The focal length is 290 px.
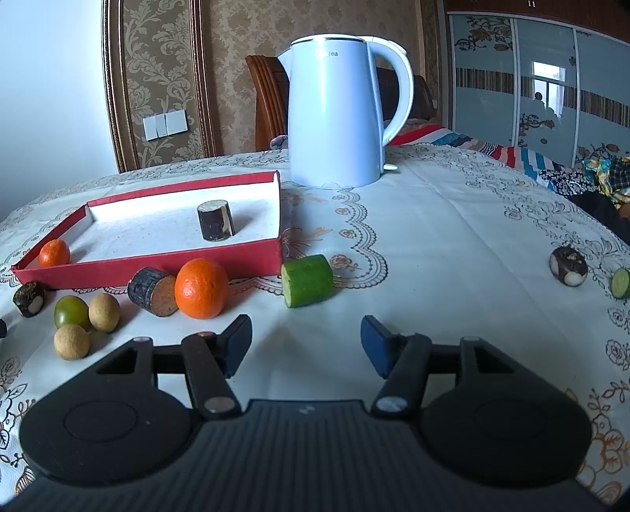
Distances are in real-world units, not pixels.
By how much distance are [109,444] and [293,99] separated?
465 millimetres

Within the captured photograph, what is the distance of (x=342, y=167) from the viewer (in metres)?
0.423

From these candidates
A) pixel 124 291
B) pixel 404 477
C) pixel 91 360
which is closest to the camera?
pixel 404 477

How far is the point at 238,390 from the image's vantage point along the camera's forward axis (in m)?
0.147

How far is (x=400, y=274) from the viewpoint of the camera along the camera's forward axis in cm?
23.4

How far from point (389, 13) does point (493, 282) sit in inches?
96.49

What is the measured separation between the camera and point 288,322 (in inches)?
7.67

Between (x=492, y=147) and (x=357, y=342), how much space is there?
7.746 ft

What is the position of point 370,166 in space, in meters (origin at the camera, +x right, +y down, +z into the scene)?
(0.101, -0.128, 0.435)

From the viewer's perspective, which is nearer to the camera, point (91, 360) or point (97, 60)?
point (91, 360)

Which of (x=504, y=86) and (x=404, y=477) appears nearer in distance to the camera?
(x=404, y=477)

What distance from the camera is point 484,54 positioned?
2377 millimetres

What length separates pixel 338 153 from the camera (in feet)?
1.362

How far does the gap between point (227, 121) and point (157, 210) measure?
98.9cm

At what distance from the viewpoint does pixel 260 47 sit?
1.176 metres

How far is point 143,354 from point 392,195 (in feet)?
1.214

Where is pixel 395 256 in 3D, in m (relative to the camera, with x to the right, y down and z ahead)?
(0.082, 0.007, 0.259)

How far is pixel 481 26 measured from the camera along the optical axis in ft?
7.260

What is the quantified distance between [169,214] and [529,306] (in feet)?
1.394

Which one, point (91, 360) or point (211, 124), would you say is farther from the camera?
point (211, 124)

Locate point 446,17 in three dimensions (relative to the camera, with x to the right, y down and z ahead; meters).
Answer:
(1.702, -2.788, 2.393)

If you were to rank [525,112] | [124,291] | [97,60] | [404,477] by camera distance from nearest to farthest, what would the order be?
[404,477] < [124,291] < [97,60] < [525,112]

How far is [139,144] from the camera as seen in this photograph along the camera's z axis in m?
0.942
